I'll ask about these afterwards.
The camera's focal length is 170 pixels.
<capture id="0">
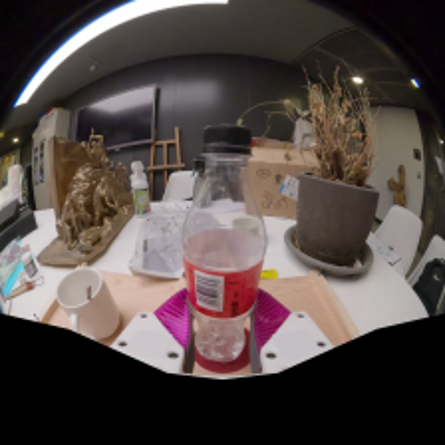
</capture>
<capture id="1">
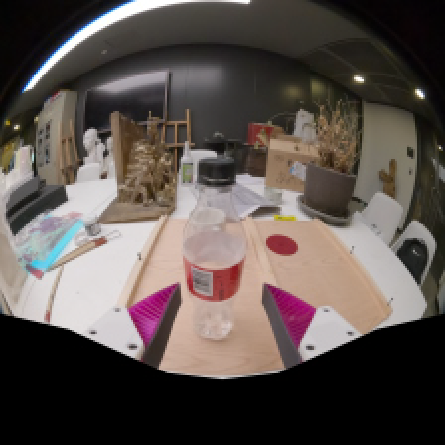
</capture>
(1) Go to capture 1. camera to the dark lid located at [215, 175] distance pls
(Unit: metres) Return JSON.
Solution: {"estimate_m": 0.122}
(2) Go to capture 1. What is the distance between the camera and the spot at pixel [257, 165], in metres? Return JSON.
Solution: {"estimate_m": 1.149}
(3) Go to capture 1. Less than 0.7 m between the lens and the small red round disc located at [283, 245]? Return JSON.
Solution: {"estimate": true}
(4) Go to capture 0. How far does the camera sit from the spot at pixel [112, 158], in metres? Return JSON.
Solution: {"estimate_m": 1.980}
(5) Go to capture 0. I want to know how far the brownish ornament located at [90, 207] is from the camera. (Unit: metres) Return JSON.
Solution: {"estimate_m": 0.442}
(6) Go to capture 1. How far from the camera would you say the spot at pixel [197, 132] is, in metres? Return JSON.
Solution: {"estimate_m": 2.163}
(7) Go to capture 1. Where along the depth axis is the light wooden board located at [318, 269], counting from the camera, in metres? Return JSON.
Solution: {"estimate_m": 0.363}
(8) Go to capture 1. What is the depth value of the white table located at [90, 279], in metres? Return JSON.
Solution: {"estimate_m": 0.287}
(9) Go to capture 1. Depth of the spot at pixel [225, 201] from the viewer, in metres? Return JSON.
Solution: {"estimate_m": 0.136}
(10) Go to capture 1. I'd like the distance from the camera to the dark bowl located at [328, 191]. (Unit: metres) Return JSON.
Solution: {"estimate_m": 0.546}
